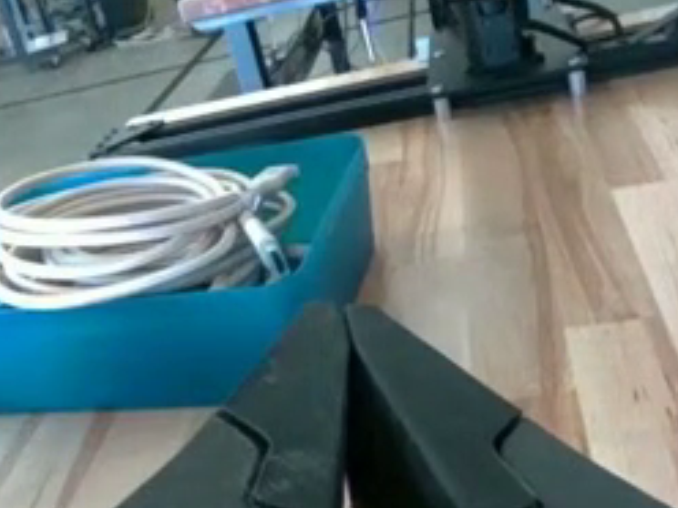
The camera is separated from the spot at (485, 17) by 27.9 inches.
As far as I can tell, the spot at (616, 383) is 15.0 inches from the camera.
Between the spot at (124, 146) and the spot at (23, 391), the more distant from the lens is the spot at (124, 146).
